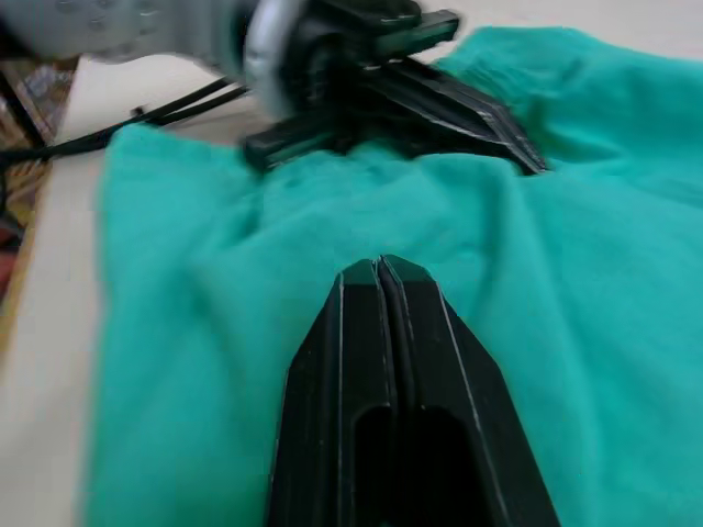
- closer one? the surface at [549, 94] / the surface at [168, 244]
Answer in a sentence.
- The nearer one is the surface at [168, 244].
- closer one? the surface at [542, 78] / the surface at [525, 254]
Answer in a sentence.
- The nearer one is the surface at [525, 254].
- depth of the surface at [205, 324]
Tell me briefly.
- About 3.8 inches.
- Estimate the camera's range to the surface at [341, 225]. Tell me briefly.
- Close to 4.5 inches.
- Let me know the depth of the surface at [354, 226]. Tell me briefly.
- Maybe 4.5 inches.
- What is the direct line distance between the surface at [205, 324] and the surface at [354, 226]? Tell me briefly.
- Looks like 1.7 inches.
